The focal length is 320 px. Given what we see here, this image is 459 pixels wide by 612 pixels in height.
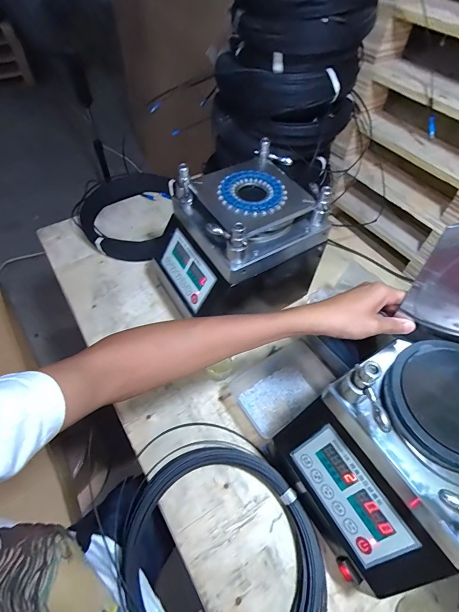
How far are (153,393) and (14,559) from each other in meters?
0.394

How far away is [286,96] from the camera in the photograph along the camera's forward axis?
706mm

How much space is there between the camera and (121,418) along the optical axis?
60.4cm

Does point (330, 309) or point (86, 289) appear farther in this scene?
point (86, 289)

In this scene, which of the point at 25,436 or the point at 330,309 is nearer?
the point at 25,436

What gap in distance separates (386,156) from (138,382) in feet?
2.961

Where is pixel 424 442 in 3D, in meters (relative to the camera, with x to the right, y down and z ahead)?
(0.206, 0.144, 0.338)

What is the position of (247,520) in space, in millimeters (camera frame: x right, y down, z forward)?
(29, 343, 514)

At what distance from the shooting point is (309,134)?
2.505ft

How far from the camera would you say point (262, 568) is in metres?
0.480

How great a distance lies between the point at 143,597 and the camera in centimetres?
47.1

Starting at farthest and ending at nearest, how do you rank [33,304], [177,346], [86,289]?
[33,304]
[86,289]
[177,346]

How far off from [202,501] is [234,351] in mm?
302

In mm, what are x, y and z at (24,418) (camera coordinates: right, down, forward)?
(-160, 88, 251)

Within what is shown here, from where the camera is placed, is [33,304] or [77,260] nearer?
[77,260]

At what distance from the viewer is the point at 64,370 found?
0.318 m

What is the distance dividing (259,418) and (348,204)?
0.792m

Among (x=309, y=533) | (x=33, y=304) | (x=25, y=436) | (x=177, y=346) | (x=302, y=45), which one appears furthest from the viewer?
(x=33, y=304)

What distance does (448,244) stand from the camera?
1.162 ft

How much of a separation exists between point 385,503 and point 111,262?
29.02 inches

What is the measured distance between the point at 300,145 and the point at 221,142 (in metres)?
0.243

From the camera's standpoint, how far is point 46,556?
10.36 inches

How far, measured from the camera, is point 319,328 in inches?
15.33
